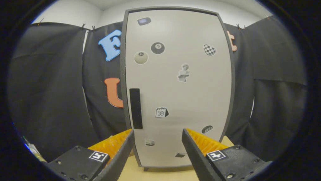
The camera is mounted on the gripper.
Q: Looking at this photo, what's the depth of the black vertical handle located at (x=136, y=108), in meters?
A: 0.312 m
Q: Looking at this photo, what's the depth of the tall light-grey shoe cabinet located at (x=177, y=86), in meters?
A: 0.301 m
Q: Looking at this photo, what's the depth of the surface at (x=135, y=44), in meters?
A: 0.289 m
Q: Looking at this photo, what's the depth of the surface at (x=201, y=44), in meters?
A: 0.278 m
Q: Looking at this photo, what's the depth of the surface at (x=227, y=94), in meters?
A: 0.297 m
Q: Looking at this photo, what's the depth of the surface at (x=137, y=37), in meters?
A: 0.285 m
